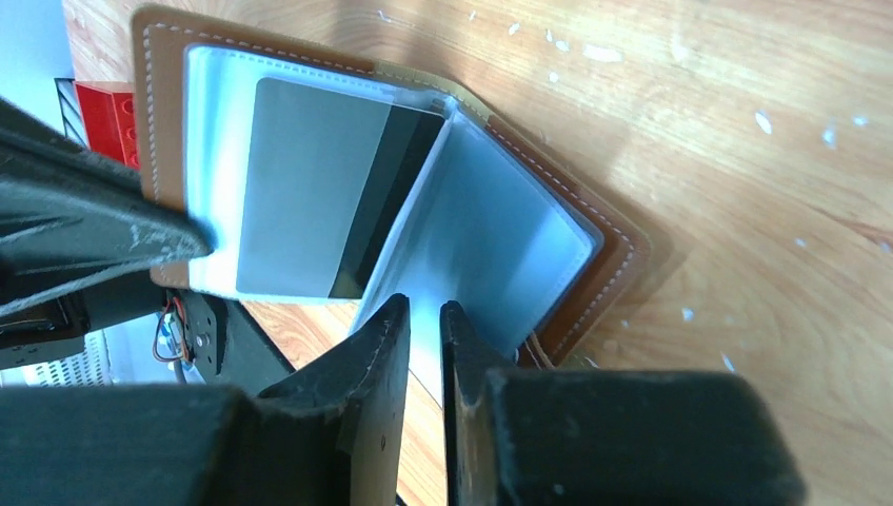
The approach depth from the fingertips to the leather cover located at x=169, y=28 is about 0.025 metres.
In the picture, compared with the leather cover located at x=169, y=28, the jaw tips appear lower.
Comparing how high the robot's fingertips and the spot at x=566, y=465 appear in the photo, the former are higher.
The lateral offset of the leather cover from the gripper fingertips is 0.058 metres to the left.
